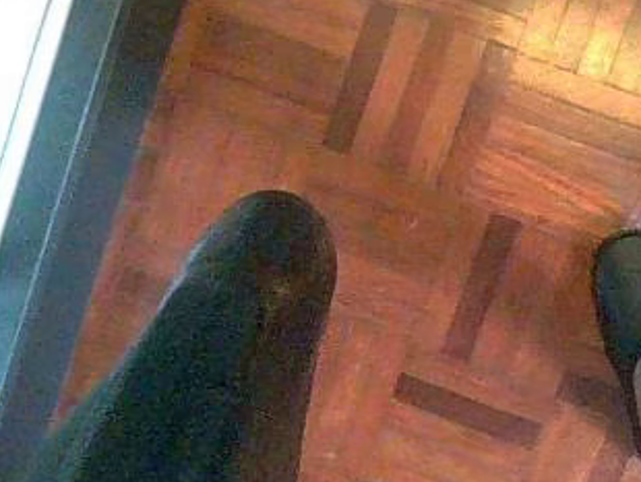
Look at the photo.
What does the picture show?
A reddish-brown wood parquet floor seen from above, with a dark rounded finger in the foreground, another dark shape at the right edge and a dark strip along the left.
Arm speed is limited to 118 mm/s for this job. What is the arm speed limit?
118 mm/s
Checking: how far is the point at <23, 106> from my camera right now?
~57.7 centimetres
Which is more close to camera, the spot at pixel <23, 261> or the spot at pixel <224, 280>?
the spot at pixel <224, 280>
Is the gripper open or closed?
It looks open, with a wide gap between the dark shapes.
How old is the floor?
I can't tell the floor's age from a photo.
How far does the camera sit from the spot at pixel <302, 152>?
~65.4 centimetres
